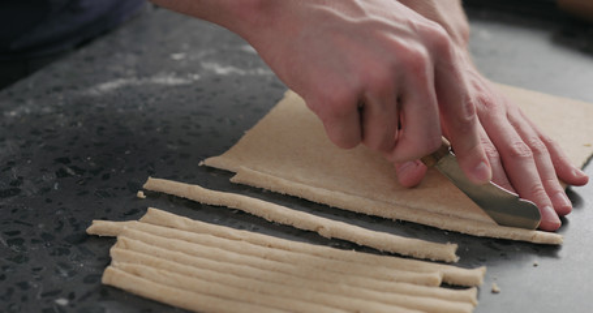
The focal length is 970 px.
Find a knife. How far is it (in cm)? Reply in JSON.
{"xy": [486, 192], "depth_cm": 63.9}
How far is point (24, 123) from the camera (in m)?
0.77
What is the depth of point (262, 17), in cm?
63.1
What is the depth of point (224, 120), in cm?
78.1
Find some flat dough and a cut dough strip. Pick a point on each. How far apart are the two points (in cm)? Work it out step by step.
Flat dough: pixel (308, 222), depth ≈ 64.0 cm
Cut dough strip: pixel (288, 278), depth ≈ 58.6 cm
Difference in the image plane ≈ 3.3 cm
Depth difference = 64.0 - 58.6 = 5.4 cm
Straight-line distance = √(difference in the image plane² + depth difference²) = √(3.3² + 5.4²) = 6.3 cm
